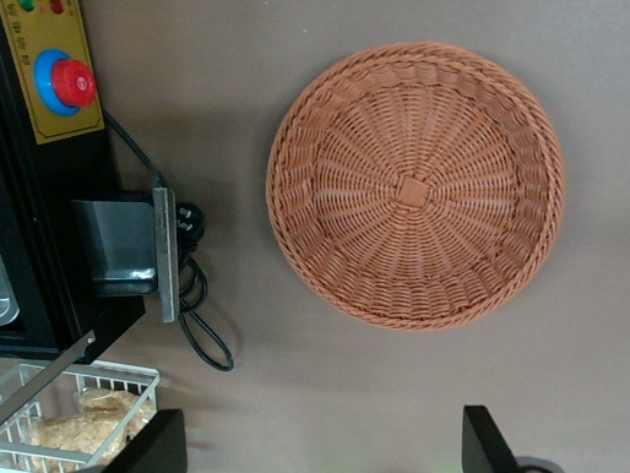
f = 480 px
Q: Find the true width of the reddish-brown wicker basket at pixel (414,180). I need it in inches. Round it.
A: About 11 inches, judging by the image.
Q: Distance of the reddish-brown wicker basket at pixel (414,180) from the lens? I need it in inches. Round it.
A: It's about 20 inches away.
